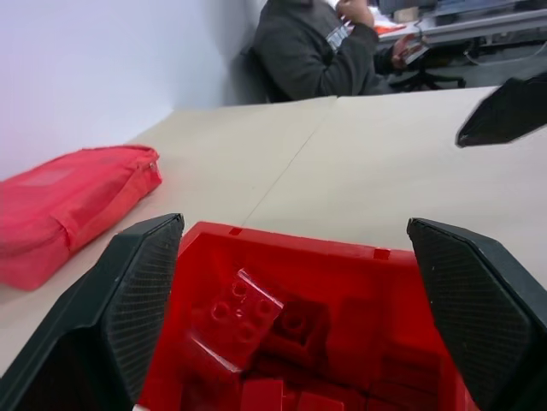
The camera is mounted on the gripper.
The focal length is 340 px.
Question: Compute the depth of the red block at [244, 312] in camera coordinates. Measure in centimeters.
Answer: 19.0 cm

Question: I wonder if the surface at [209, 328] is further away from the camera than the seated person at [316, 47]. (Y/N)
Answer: N

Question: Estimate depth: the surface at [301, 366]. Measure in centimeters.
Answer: 18.7 cm

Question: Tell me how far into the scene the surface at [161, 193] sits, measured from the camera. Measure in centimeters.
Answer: 49.1 cm

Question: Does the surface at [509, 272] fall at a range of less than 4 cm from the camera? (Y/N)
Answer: N

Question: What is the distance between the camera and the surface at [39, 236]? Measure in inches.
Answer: 13.5 in

